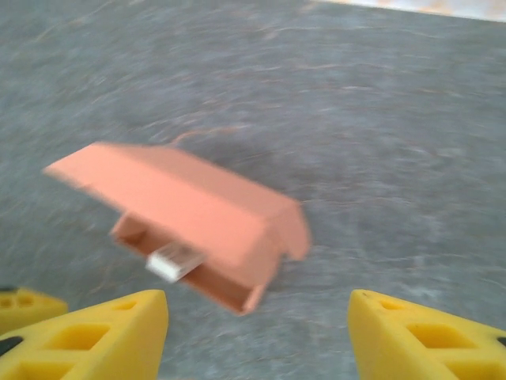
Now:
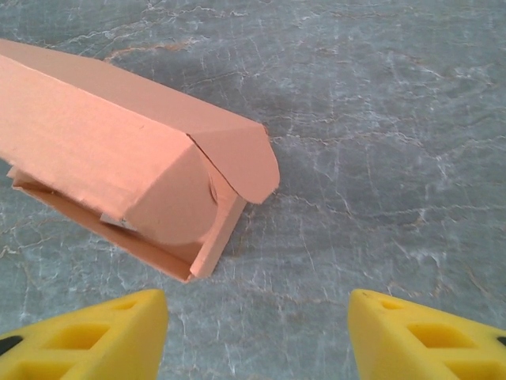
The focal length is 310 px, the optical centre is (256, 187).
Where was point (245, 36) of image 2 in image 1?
[280, 123]
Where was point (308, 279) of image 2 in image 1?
[334, 310]
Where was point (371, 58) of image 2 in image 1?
[376, 140]
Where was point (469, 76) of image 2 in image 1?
[450, 155]
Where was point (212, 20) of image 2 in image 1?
[254, 110]
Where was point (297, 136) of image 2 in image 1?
[321, 200]
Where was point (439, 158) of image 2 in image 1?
[430, 217]
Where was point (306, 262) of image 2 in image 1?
[332, 297]
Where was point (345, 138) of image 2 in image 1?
[358, 202]
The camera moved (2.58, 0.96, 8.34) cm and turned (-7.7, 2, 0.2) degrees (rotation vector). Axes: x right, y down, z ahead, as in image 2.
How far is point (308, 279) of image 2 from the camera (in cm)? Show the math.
In image 1: (334, 310)
Lens distortion: small
Corrected for the turn = (334, 310) rotated by (7.7, -2, -0.2) degrees = (320, 263)
Parallax in y = 263 - 279 = -16 px
Pixels from centre = 263 - 187 = 76 px
Depth = (focal length * move down - pixels from centre * move ahead) / parallax = (310 * 0.96 - 76 * 8.34) / (-16) = (297.6 - 633.84) / (-16) = -336.24 / (-16) = 21.0 cm
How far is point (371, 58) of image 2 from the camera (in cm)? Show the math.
In image 1: (376, 140)
Lens distortion: small
Corrected for the turn = (376, 140) rotated by (7.7, -2, -0.2) degrees = (367, 97)
Parallax in y = 97 - 58 = 39 px
Pixels from centre = 97 - 187 = -90 px
Depth = (focal length * move down - pixels from centre * move ahead) / parallax = (310 * 0.96 - (-90) * 8.34) / 39 = (297.6 - (-750.6)) / 39 = 1048.2 / 39 = 26.9 cm
